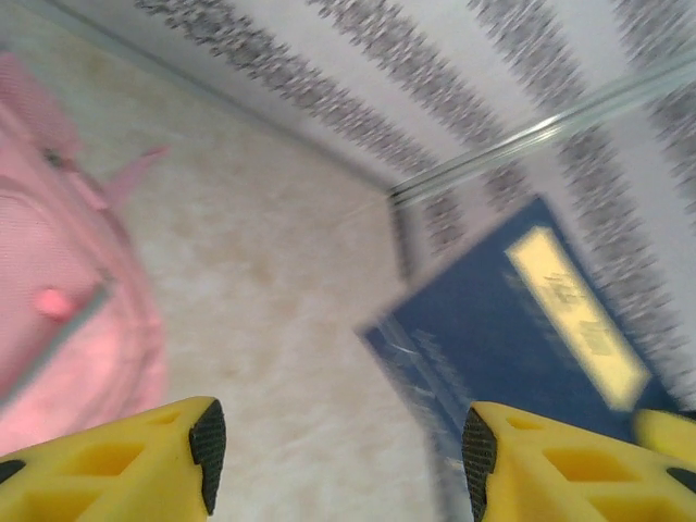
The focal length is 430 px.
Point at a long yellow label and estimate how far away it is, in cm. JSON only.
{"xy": [571, 315], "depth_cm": 20.3}
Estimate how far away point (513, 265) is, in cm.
19.7
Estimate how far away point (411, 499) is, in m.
0.635
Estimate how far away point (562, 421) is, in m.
0.187
